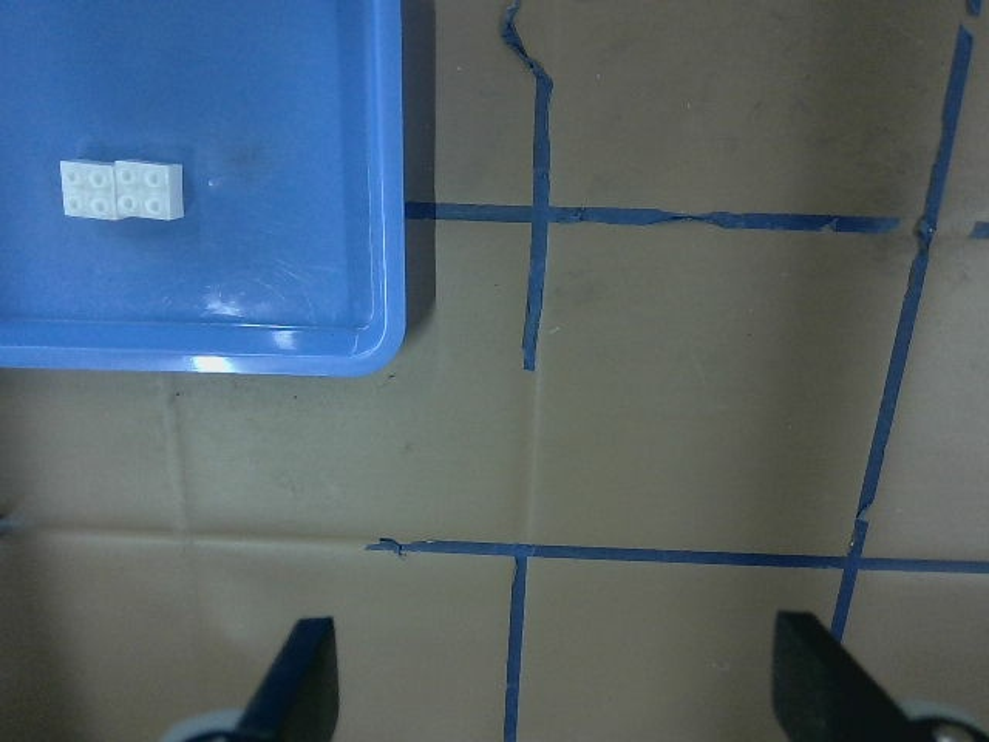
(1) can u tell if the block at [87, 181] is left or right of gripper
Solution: left
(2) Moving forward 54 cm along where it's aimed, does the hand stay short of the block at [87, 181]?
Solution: nope
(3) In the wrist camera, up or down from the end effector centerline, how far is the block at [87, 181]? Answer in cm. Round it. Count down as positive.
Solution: -15
